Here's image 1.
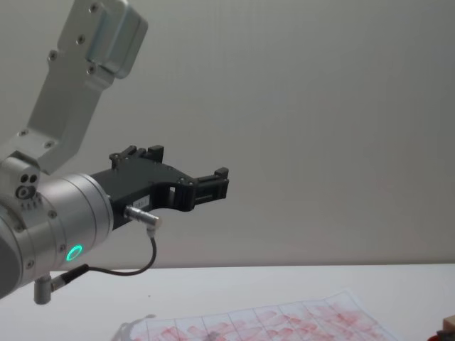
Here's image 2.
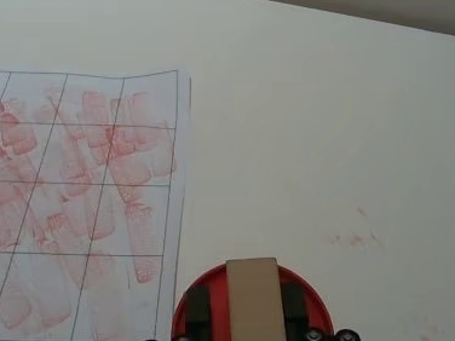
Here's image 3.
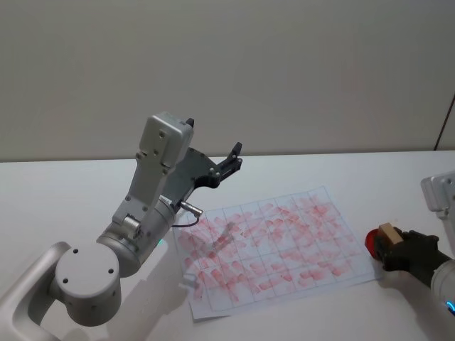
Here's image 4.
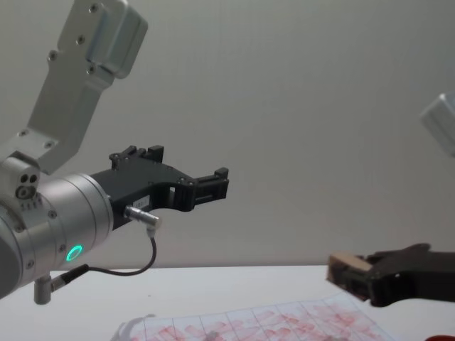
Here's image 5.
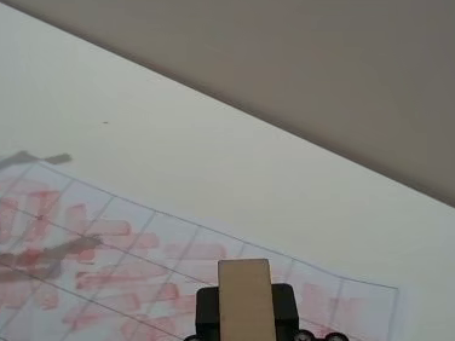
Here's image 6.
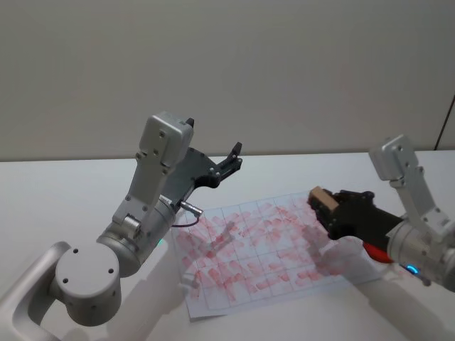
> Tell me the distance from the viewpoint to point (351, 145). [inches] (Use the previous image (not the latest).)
About 14.7 inches
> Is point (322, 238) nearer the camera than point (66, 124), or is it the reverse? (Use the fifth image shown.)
Point (322, 238)
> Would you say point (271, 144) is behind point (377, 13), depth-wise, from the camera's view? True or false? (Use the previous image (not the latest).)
True
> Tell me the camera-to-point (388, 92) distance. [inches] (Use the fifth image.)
About 13.2 inches
